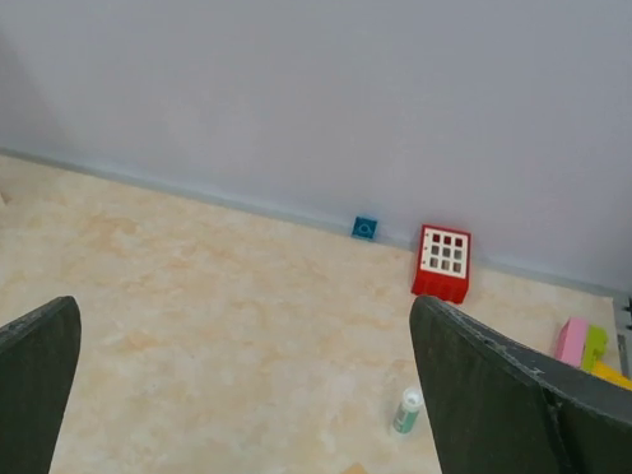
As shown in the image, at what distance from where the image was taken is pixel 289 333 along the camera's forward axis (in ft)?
2.17

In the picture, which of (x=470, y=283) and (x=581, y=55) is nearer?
(x=581, y=55)

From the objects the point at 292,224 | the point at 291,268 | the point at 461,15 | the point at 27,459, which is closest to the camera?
the point at 27,459

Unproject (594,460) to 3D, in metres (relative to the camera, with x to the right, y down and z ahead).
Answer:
(0.035, 0.028, 0.074)

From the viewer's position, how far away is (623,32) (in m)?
0.55

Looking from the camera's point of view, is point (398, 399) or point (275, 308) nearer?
point (398, 399)

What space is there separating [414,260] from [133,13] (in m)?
0.48

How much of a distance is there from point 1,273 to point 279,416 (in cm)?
41.3

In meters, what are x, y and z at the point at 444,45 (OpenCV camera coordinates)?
(0.133, -0.202, 0.594)

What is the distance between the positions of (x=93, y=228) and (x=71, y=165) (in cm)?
17.1

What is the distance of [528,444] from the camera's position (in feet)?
0.30

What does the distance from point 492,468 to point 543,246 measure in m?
0.70

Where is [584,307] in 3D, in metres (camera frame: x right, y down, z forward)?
(0.334, 0.089, 0.727)

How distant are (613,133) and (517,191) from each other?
0.401ft

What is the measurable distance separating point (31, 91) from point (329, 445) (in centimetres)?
65.4

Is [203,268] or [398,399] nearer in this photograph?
[398,399]

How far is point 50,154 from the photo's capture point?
0.87m

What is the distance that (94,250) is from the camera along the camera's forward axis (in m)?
0.73

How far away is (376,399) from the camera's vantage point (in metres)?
0.61

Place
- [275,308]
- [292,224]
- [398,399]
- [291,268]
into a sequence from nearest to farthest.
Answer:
[398,399] < [275,308] < [291,268] < [292,224]

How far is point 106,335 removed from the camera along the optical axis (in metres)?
0.64

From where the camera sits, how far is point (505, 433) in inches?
3.85

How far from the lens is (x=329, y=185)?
0.77 meters
